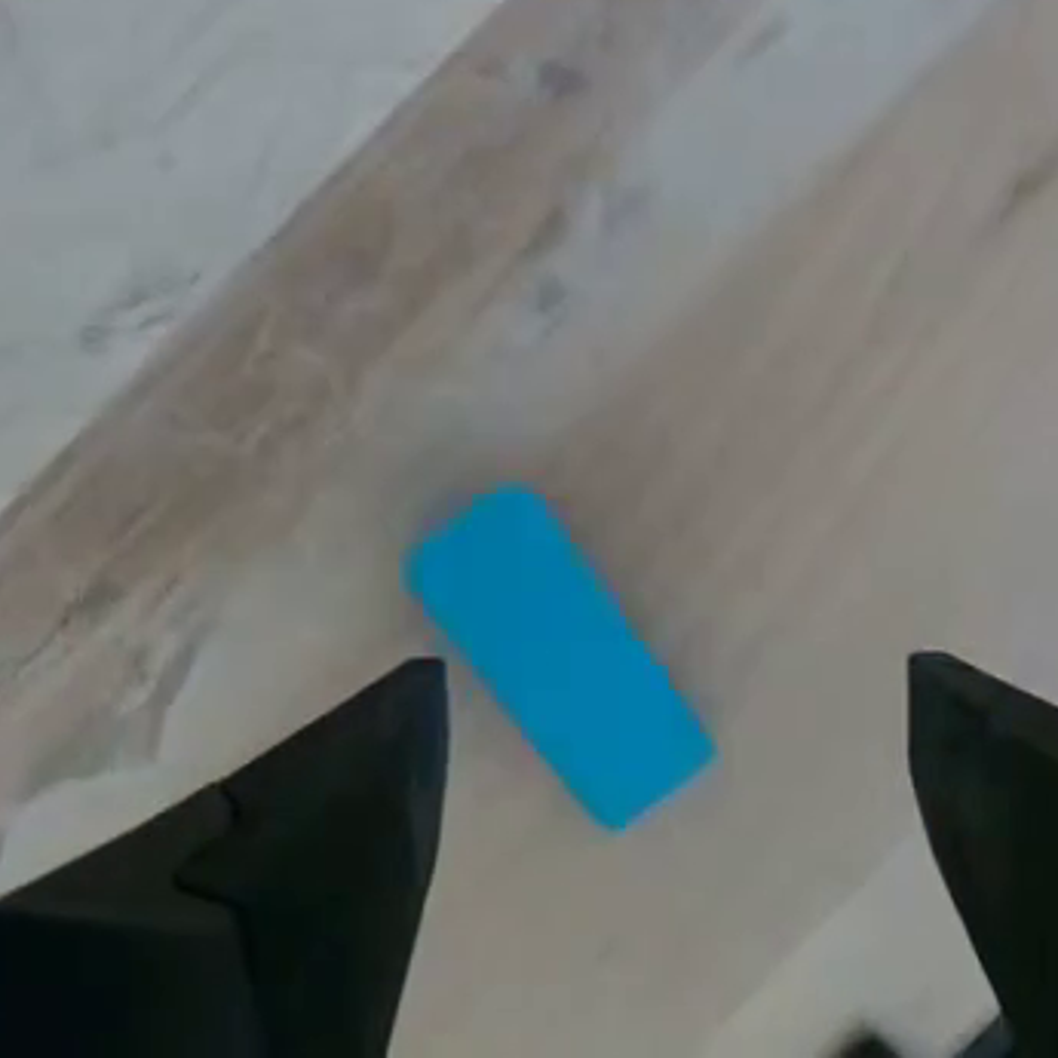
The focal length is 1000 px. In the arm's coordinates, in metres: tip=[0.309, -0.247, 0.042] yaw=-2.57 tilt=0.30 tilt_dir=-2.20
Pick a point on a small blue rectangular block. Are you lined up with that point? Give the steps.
Small blue rectangular block: at (504, 584)
Spot straight below the gripper: (560, 570)
Offset right in the image: about -0.009 m
Offset up in the image: about -0.001 m
Image right, in the arm's axes = (cos(yaw), sin(yaw)) = (cos(-2.57), sin(-2.57)) = (-0.841, -0.541)
Image up, in the arm's axes = (-sin(yaw), cos(yaw)) = (0.541, -0.841)
Move = offset right * image right + offset up * image up = -0.009 * (-0.841, -0.541) + (-0.001) * (0.541, -0.841) = (0.007, 0.006) m
New position = tip + move = (0.309, -0.247) + (0.007, 0.006) = (0.316, -0.241) m
Length of the move = sqrt(0.007^2 + 0.006^2) = 0.009 m
Lined up (within 0.02 m)? 0.009 < 0.02, so yes
